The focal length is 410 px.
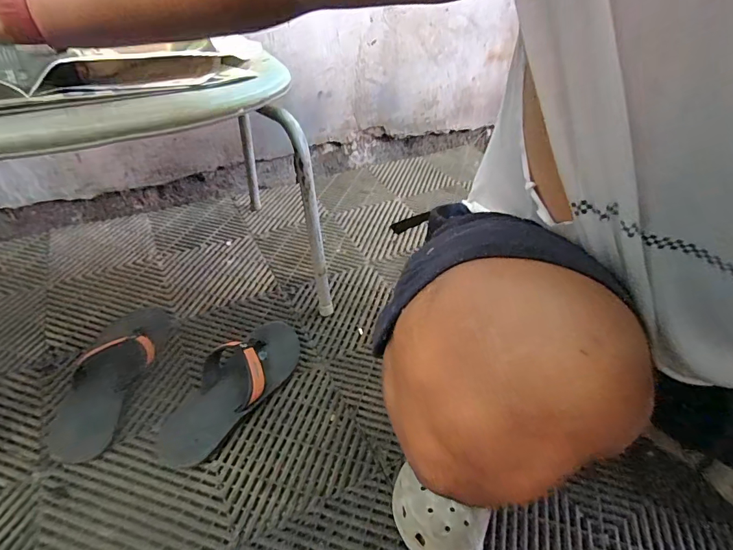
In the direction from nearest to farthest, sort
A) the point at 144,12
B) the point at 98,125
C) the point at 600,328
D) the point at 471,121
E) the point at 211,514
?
the point at 600,328
the point at 144,12
the point at 98,125
the point at 211,514
the point at 471,121

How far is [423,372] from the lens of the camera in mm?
201

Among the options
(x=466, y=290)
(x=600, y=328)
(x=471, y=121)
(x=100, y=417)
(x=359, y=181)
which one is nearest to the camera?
(x=600, y=328)

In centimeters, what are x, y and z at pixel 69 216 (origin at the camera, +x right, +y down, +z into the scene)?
(-76.6, -15.1, 106.6)

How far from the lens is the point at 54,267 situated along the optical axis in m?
0.849

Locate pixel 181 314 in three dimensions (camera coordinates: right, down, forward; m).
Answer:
(-0.347, 0.073, 0.775)

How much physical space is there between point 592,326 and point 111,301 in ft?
2.765

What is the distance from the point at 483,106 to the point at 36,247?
1.422m

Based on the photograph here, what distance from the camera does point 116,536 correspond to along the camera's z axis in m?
0.499

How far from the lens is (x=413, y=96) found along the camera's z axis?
1.400 metres

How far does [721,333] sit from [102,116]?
0.549 meters

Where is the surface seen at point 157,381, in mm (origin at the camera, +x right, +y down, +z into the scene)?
(-337, 172, 668)

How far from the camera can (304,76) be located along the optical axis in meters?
1.189

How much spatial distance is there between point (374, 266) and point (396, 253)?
69 millimetres

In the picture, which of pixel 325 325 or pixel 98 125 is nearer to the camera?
pixel 98 125

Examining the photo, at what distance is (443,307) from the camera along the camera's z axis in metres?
0.202

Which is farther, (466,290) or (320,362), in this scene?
(320,362)

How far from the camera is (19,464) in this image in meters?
0.560

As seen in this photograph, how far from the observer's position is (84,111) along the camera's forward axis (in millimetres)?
396

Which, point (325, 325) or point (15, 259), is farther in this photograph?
point (15, 259)

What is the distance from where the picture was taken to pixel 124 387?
631 mm

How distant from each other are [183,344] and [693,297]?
706 mm

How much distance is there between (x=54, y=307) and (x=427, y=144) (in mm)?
1217
